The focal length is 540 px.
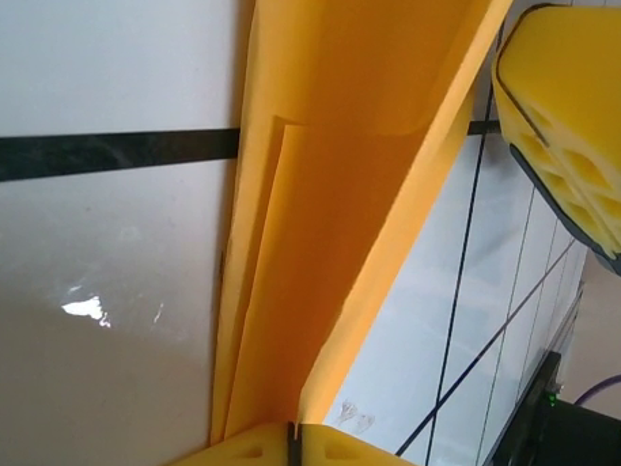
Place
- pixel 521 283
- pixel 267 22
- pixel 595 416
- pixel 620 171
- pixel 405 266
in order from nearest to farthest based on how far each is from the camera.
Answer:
pixel 267 22
pixel 620 171
pixel 405 266
pixel 521 283
pixel 595 416

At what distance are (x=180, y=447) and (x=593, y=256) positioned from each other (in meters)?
0.696

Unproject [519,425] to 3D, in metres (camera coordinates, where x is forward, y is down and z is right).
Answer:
(0.388, 0.140, 0.151)

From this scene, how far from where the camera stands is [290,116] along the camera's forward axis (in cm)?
7.6

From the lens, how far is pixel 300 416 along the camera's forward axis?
0.089 meters

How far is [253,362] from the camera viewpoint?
0.275 ft

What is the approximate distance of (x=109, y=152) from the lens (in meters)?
0.056

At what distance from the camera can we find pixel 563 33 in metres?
0.107

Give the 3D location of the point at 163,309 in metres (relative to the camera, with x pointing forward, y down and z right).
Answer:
(0.068, 0.010, -0.019)

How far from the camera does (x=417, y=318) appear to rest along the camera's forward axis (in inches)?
6.13

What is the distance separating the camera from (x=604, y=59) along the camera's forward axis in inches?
4.04

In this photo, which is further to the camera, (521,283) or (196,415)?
(521,283)

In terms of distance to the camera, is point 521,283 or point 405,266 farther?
point 521,283

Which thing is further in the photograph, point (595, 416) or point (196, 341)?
point (595, 416)

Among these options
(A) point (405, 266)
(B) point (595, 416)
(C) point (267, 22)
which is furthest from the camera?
(B) point (595, 416)

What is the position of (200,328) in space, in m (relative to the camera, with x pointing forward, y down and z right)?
(0.075, 0.013, -0.016)

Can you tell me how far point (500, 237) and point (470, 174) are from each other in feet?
0.215

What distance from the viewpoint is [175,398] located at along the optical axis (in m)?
0.073

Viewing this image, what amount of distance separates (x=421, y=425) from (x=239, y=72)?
0.496 ft

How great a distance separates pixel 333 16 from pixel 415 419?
5.48 inches

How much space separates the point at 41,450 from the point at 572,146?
105 mm

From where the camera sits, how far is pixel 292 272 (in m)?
0.083

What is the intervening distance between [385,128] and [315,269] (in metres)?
0.023
